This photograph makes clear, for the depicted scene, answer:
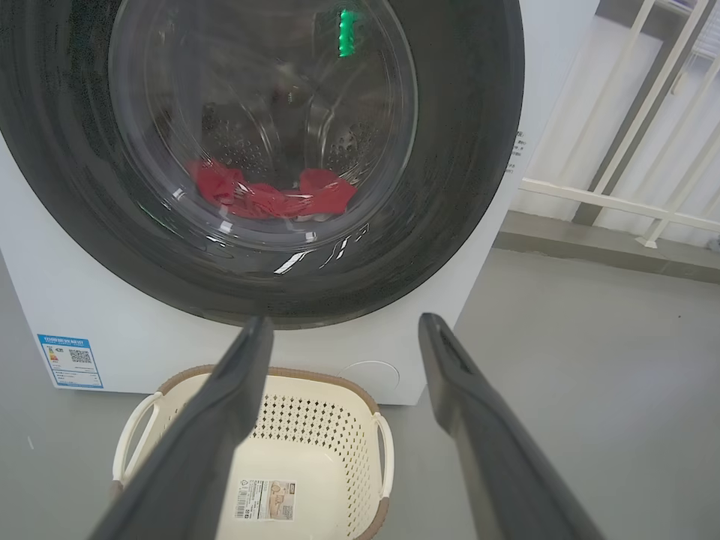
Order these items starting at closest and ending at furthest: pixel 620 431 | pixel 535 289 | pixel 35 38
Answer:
pixel 35 38 < pixel 620 431 < pixel 535 289

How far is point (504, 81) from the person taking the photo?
35.1 cm

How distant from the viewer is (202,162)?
1.630 ft

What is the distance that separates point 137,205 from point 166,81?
0.487ft

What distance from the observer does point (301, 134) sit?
0.478 m

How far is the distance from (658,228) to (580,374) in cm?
111.2

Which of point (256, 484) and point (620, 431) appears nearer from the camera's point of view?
point (256, 484)

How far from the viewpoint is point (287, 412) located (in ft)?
1.887

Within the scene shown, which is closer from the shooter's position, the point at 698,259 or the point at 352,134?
the point at 352,134

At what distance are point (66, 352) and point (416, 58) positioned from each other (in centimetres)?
67.4

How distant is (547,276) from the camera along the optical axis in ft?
4.442

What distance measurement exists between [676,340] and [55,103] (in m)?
1.615

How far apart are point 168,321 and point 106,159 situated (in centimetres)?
24.9

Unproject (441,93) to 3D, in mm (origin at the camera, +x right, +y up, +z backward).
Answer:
(82, 177, -374)

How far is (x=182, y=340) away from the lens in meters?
0.579

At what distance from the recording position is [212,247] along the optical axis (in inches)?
19.05

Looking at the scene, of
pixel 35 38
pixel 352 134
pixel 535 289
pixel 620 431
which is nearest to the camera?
pixel 35 38

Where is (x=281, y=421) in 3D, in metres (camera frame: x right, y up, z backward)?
(-0.127, -0.247, -0.583)

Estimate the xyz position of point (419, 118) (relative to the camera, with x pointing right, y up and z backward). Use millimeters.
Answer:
(63, 161, -397)

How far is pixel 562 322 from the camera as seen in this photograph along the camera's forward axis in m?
1.116

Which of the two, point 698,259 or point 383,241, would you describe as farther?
point 698,259

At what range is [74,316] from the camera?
0.544 metres

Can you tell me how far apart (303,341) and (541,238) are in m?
1.212
